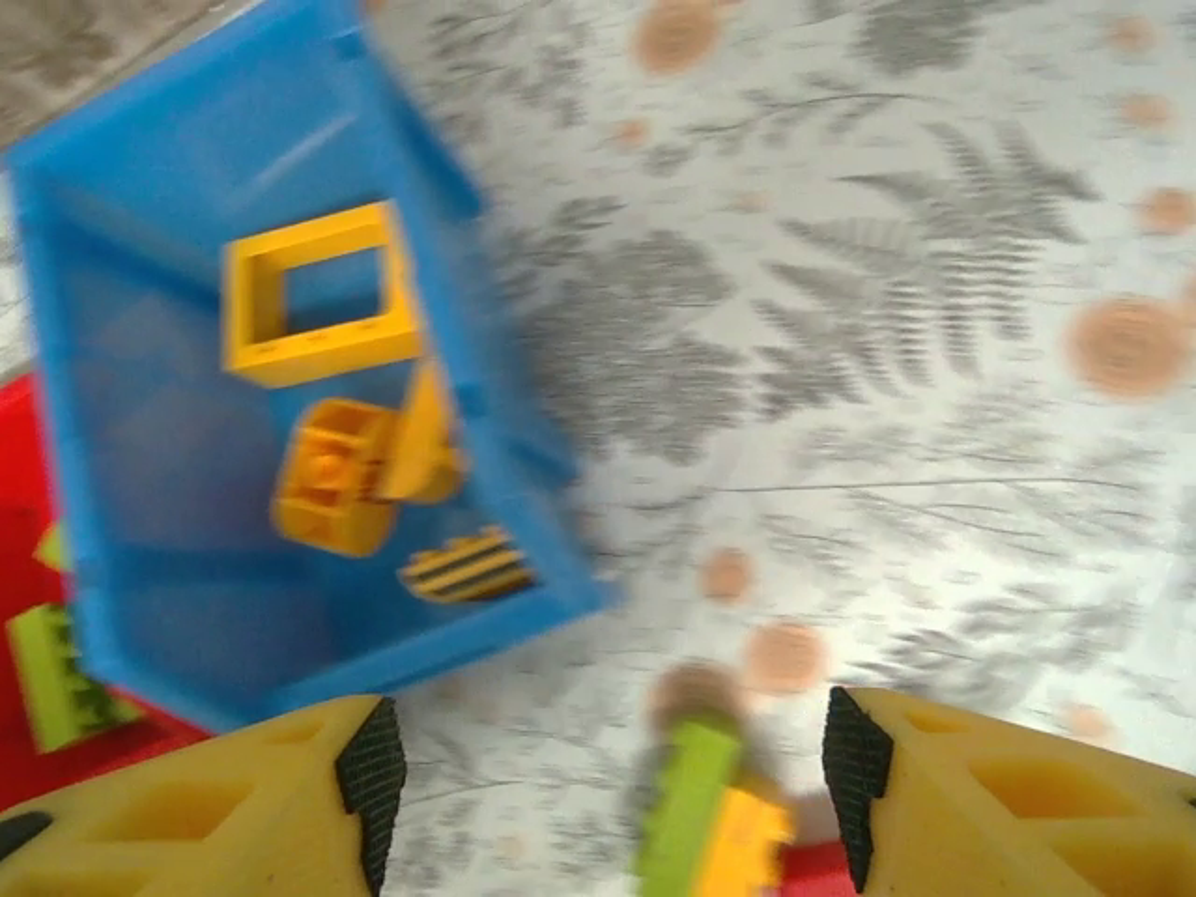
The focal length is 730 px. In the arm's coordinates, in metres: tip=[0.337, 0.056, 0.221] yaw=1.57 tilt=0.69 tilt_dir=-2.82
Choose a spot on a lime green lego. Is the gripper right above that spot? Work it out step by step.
Lime green lego: pixel (68, 705)
Going straight down, the gripper lands at: (741, 642)
Error right in the picture: about -0.292 m
Error up in the picture: about -0.026 m
Picture right, in the arm's axes = (cos(yaw), sin(yaw)) = (cos(1.57), sin(1.57)) = (0.001, 1.000)
Picture up, in the arm's axes = (-sin(yaw), cos(yaw)) = (-1.000, 0.001)
Move = error right * picture right + error up * picture up = -0.292 * (0.001, 1.000) + (-0.026) * (-1.000, 0.001) = (0.026, -0.292) m
New position = tip + move = (0.337, 0.056) + (0.026, -0.292) = (0.363, -0.236) m
Distance to move = sqrt(0.026^2 + (-0.292)^2) = 0.293 m
Lined up (within 0.02 m)? 0.293 >= 0.02, so no
